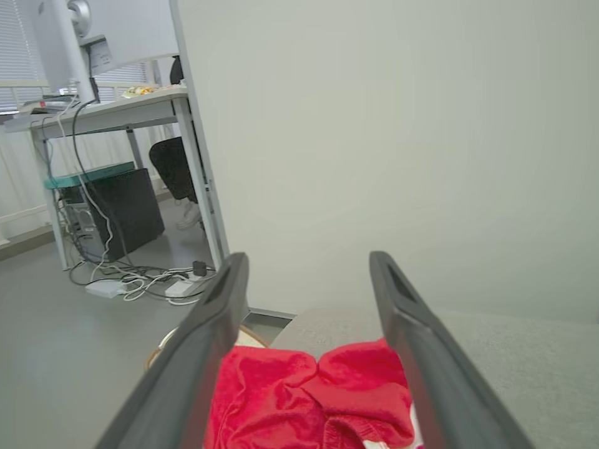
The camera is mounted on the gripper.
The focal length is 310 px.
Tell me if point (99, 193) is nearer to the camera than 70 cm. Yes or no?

No.

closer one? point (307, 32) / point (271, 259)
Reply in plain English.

point (307, 32)

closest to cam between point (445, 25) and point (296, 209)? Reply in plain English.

Point (445, 25) is nearer.

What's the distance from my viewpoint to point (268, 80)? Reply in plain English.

I'd estimate 71.0 cm.

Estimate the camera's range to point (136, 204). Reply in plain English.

It's about 175.8 cm away.

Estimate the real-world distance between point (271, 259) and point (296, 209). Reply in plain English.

Looks like 18.1 cm.

